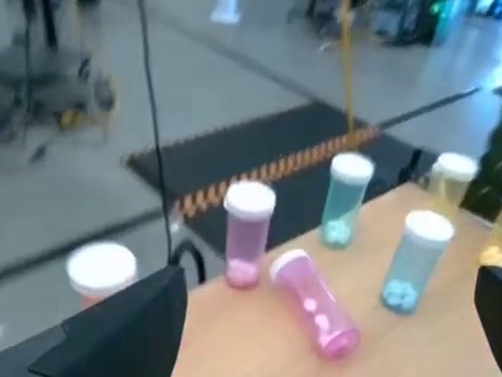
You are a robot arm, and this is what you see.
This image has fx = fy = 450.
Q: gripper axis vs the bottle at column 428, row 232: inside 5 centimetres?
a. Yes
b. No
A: b. No
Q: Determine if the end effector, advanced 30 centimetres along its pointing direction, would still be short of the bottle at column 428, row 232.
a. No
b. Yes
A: a. No
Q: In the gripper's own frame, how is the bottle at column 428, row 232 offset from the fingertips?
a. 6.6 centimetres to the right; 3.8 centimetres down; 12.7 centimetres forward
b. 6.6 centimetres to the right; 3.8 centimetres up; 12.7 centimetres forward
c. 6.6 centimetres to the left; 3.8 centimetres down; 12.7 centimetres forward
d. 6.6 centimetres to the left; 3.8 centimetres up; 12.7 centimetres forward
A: a. 6.6 centimetres to the right; 3.8 centimetres down; 12.7 centimetres forward
